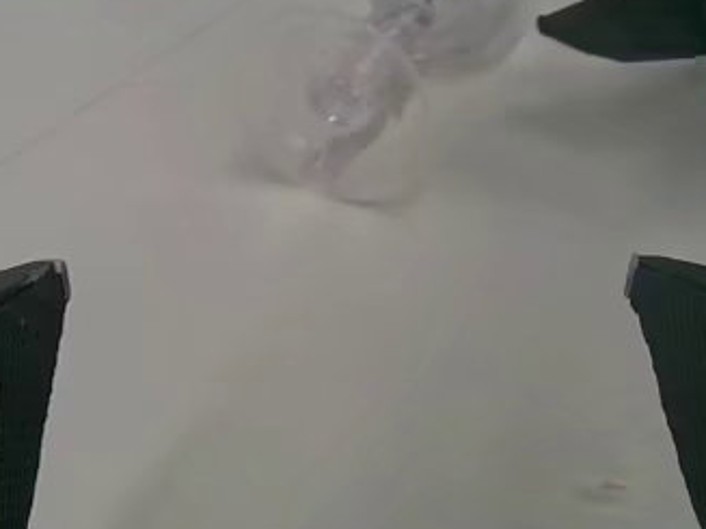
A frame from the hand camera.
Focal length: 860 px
(1) Which sits further from the lens, the surface at (447, 52) or the surface at (650, 219)?
Solution: surface at (447, 52)
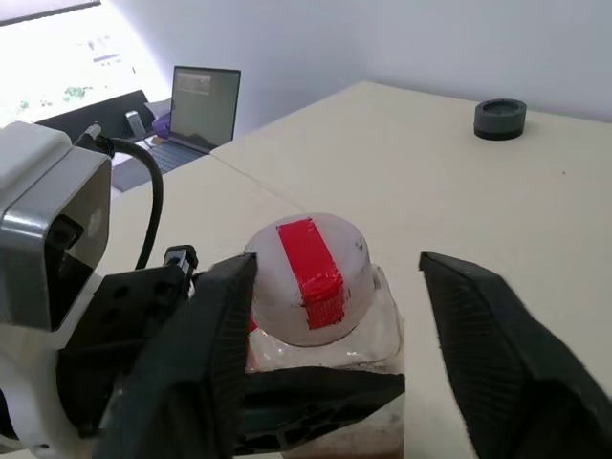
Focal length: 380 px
(2) Which sits further from the lens, the surface at (49, 163) or the surface at (216, 308)?
Solution: surface at (49, 163)
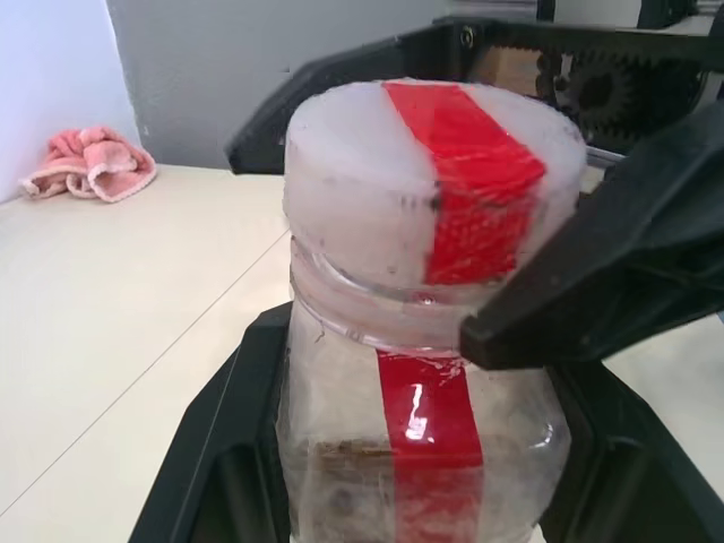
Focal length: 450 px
(3) Which sits further from the lens, the surface at (84, 170) or the surface at (336, 413)?
Solution: surface at (84, 170)
